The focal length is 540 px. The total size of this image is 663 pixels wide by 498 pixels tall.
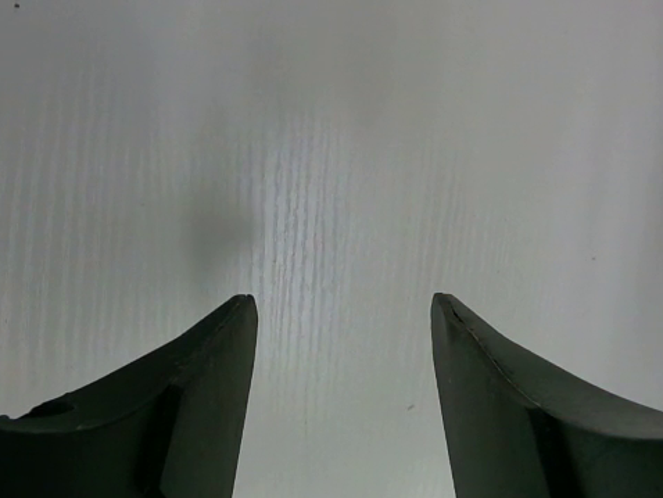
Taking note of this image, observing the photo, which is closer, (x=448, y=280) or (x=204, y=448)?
(x=204, y=448)

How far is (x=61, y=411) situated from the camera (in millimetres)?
73

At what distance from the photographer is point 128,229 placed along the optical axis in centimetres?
17.8

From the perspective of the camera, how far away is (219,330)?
115 millimetres

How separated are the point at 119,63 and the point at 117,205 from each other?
0.045 metres

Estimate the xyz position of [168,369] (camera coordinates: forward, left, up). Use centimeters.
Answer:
(9.3, 2.8, -2.1)

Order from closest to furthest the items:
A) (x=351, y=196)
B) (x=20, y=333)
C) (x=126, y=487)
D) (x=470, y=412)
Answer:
(x=126, y=487)
(x=470, y=412)
(x=20, y=333)
(x=351, y=196)

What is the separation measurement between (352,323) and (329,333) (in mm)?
11

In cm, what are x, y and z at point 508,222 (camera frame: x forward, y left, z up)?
(25.0, -8.2, 1.2)

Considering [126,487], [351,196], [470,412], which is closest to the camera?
[126,487]

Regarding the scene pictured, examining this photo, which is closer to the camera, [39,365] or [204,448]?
[204,448]

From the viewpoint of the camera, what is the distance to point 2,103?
0.511ft

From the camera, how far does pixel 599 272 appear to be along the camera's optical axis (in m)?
0.285

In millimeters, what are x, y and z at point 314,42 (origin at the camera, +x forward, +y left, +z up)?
(193, 6, 74)

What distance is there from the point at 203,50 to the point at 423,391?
0.170 meters

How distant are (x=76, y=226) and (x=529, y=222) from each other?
0.194m

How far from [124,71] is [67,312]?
3.10 inches

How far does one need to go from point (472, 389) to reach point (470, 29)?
172 mm

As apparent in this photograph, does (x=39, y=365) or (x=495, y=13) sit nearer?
(x=39, y=365)

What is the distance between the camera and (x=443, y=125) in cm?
22.4

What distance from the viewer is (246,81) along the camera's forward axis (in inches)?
7.30

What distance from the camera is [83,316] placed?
17.7 cm

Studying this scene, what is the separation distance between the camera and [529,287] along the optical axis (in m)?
0.264
